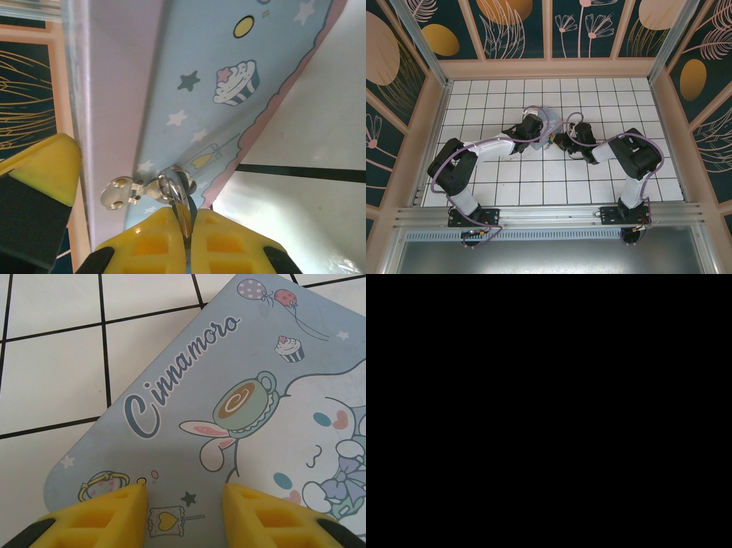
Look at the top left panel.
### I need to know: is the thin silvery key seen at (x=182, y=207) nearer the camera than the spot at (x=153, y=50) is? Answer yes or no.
no

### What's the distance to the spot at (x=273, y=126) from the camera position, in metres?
0.099

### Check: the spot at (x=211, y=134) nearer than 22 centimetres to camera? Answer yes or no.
yes

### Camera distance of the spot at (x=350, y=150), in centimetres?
7.1

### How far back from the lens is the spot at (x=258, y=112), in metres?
0.095

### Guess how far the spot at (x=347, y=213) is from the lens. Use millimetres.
74

